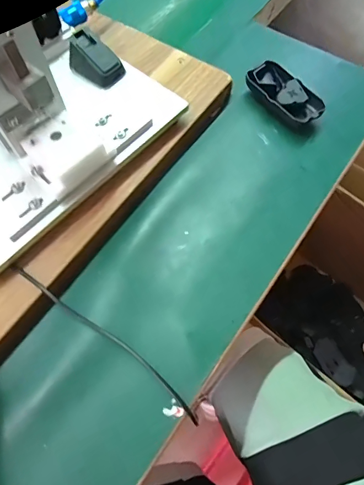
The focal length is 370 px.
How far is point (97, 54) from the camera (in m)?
0.43
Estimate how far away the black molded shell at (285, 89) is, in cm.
49.1
